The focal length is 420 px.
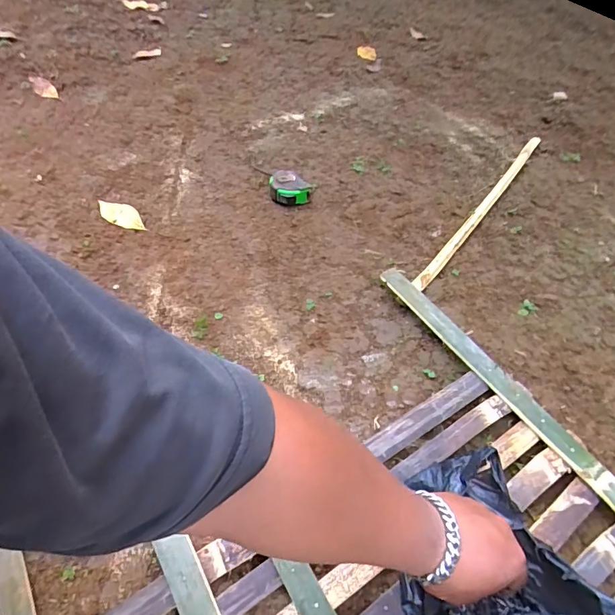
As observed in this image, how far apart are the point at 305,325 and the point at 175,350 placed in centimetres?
45.3

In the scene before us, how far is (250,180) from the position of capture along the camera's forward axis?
85.9cm

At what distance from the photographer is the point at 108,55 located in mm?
1244

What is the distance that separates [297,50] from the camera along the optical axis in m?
1.267

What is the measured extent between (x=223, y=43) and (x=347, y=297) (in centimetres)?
109.6

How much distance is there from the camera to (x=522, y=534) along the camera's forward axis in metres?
0.390

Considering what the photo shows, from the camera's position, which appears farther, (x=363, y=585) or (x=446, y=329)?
(x=446, y=329)

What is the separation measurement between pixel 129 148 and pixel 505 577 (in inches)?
39.10

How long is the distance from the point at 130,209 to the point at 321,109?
0.561 m

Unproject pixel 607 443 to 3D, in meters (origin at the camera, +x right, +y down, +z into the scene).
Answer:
(0.391, 0.177, 0.544)

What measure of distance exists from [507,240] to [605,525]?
1.596 ft

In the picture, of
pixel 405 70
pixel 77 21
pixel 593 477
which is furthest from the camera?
pixel 77 21

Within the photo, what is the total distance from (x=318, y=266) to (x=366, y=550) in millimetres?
501

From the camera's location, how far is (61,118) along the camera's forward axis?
1.008 meters

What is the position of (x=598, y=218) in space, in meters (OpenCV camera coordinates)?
(0.586, -0.179, 0.839)

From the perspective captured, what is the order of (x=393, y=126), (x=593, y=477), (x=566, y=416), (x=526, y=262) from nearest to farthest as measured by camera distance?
(x=593, y=477), (x=566, y=416), (x=526, y=262), (x=393, y=126)

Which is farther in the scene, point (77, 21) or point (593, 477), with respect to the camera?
point (77, 21)

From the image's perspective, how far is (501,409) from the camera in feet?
1.751

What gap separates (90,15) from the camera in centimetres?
147.6

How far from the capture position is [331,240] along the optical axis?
0.760 metres

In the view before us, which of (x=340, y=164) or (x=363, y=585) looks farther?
(x=340, y=164)

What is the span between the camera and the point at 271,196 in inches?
32.03

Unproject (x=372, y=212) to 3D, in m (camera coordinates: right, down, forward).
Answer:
(0.127, -0.187, 0.818)
